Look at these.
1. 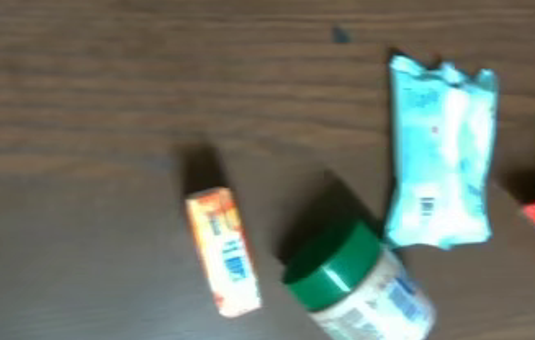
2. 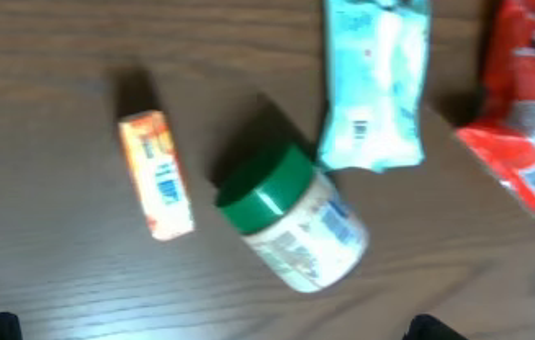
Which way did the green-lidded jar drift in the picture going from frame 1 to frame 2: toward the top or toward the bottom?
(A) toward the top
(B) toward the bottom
A

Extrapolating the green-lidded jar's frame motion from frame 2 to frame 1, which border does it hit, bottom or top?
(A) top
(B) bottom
B

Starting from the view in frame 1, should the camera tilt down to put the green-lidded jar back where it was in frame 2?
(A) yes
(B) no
A

